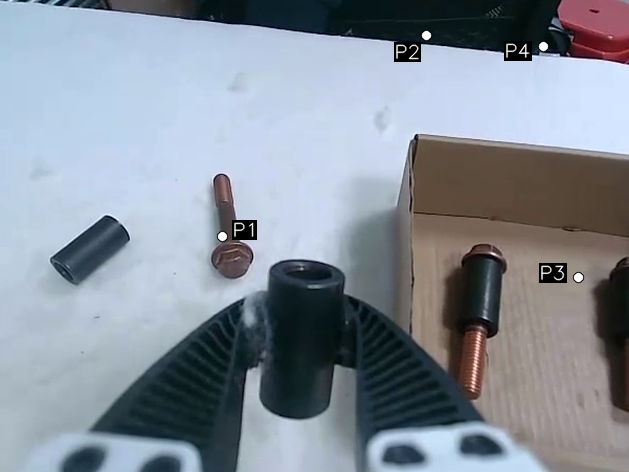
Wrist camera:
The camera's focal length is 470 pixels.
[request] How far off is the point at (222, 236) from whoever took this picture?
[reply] 25.0 cm from the camera.
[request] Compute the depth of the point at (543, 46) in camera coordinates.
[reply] 63.9 cm.
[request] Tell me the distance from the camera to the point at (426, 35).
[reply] Looks like 60.2 cm.
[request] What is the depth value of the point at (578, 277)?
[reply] Its depth is about 23.3 cm.
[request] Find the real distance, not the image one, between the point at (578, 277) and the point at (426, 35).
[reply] roughly 46.2 cm
